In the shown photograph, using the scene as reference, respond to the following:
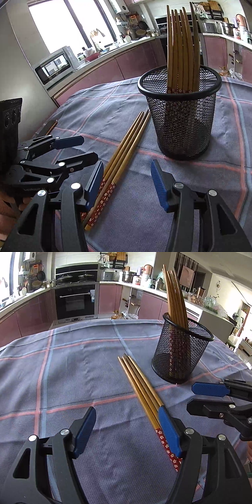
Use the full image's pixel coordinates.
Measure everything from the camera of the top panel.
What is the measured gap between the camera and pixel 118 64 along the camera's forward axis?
1.117m

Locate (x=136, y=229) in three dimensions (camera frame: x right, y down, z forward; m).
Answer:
(0.012, 0.114, 0.094)

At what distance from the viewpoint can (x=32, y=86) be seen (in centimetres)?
45.4

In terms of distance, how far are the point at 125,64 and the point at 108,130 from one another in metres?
1.191

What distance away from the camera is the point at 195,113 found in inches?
3.56

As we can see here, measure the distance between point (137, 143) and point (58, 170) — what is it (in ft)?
0.407

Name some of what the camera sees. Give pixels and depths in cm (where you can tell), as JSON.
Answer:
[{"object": "loose chopsticks", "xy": [126, 143], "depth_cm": 19.0}, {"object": "mesh holder", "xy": [181, 116]}]

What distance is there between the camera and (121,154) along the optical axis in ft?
0.586

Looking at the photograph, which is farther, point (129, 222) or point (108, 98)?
point (108, 98)

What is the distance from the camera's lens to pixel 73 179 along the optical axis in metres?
0.178

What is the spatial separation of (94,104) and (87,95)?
0.315 ft

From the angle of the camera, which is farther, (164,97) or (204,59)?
(204,59)

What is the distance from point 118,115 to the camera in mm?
265

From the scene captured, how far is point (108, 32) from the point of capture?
1.811 m

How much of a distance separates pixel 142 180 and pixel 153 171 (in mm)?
42

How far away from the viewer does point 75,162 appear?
0.436ft

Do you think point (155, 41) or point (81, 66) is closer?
point (81, 66)

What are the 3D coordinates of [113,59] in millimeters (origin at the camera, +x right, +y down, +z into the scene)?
(-123, -660, 1042)
